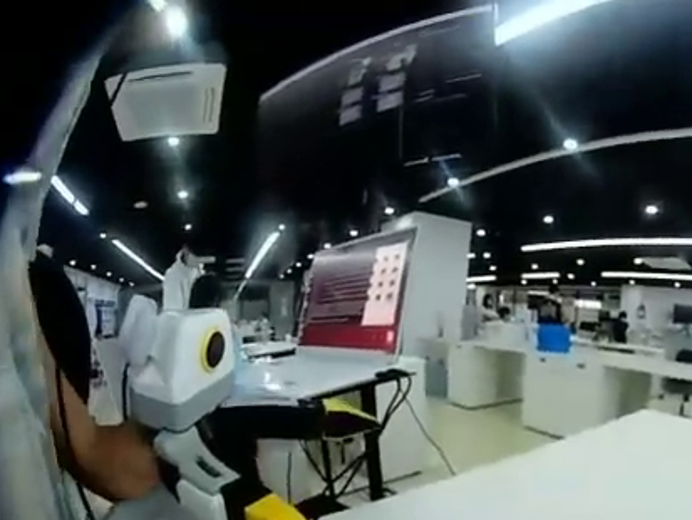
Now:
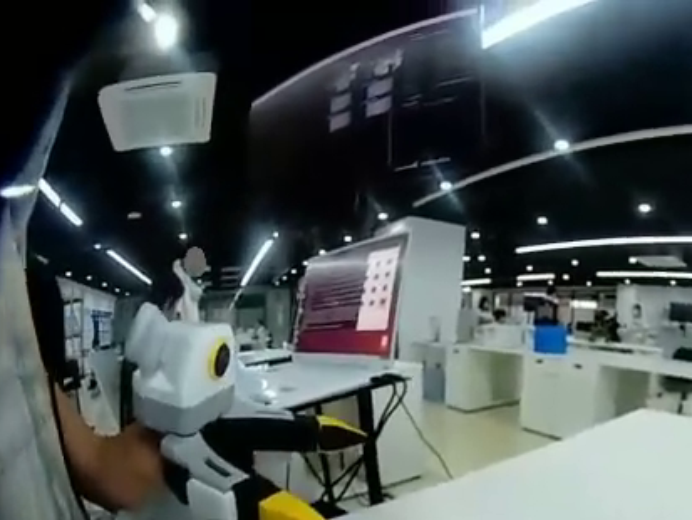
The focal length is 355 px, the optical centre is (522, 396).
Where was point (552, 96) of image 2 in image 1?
[562, 95]
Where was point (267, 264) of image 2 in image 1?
[272, 256]
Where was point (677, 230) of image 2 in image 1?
[683, 232]
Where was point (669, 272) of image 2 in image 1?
[674, 274]
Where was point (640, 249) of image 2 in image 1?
[646, 250]
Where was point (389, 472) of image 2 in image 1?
[391, 467]
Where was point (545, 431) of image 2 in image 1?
[547, 430]
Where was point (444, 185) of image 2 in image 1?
[452, 181]
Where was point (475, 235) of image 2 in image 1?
[480, 232]
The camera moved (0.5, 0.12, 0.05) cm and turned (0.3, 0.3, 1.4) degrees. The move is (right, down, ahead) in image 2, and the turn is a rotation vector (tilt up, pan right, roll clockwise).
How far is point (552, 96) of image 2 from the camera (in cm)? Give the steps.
Match in image 1: (562, 95)
Lens distortion: too large to triangulate
Depth ≈ 204.5 cm
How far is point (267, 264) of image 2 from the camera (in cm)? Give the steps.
Match in image 1: (272, 256)
Lens distortion: too large to triangulate
Depth ≈ 409.7 cm
